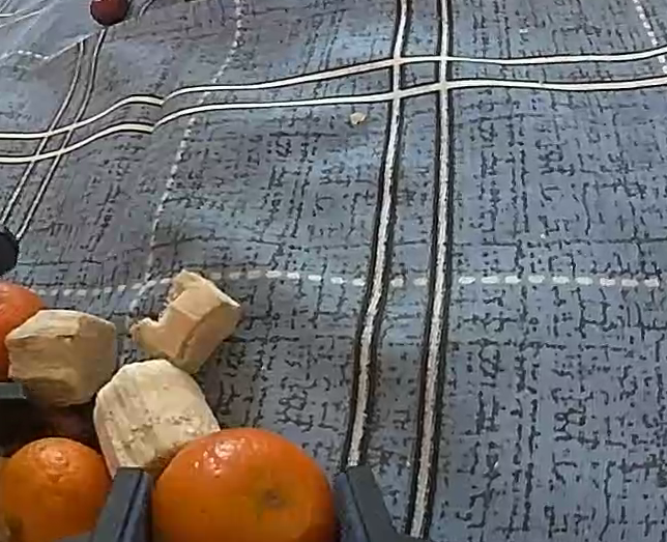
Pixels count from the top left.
**Question:** What's the depth to point <436, 124>?
**Answer:** 184 mm

**Question:** Estimate the camera's range to point <463, 430>.
**Answer:** 128 mm

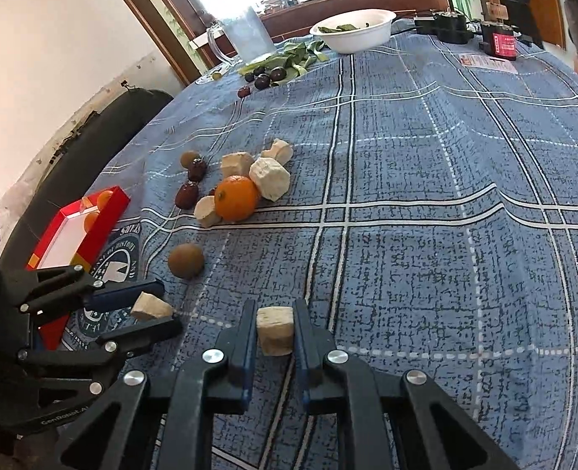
**Question:** What's the depth to point <234, 411>?
**Answer:** 63 mm

**Question:** Estimate the camera's range to point <351, 38>.
**Answer:** 293 mm

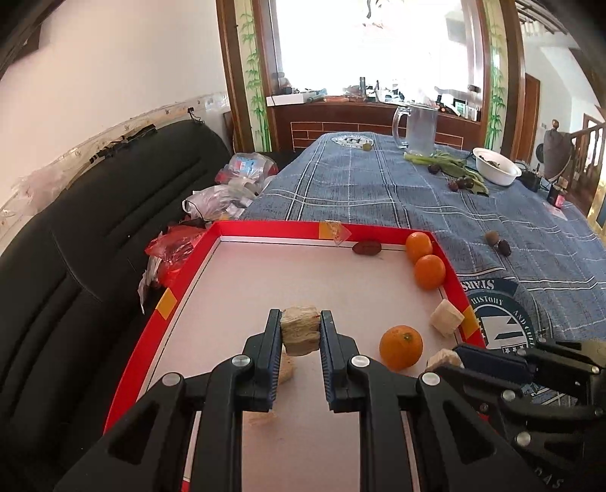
**Question:** What's the depth to point <223, 101>?
**Answer:** 1392 mm

**Question:** Estimate the camera's range to point <246, 336>.
**Answer:** 179 mm

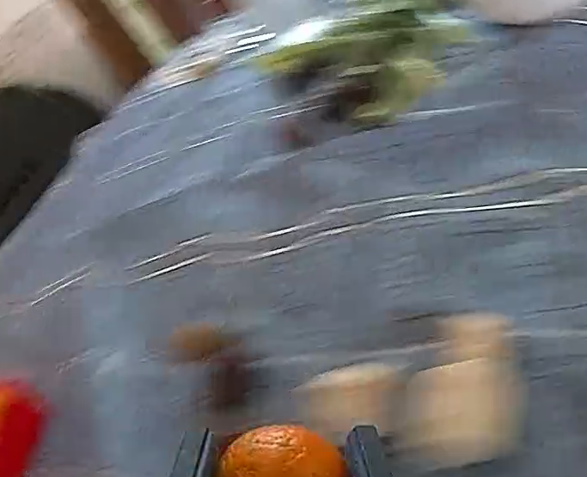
**Question:** What's the depth to point <290, 33>?
**Answer:** 466 mm

**Question:** Estimate the camera's range to point <84, 327>.
**Answer:** 307 mm

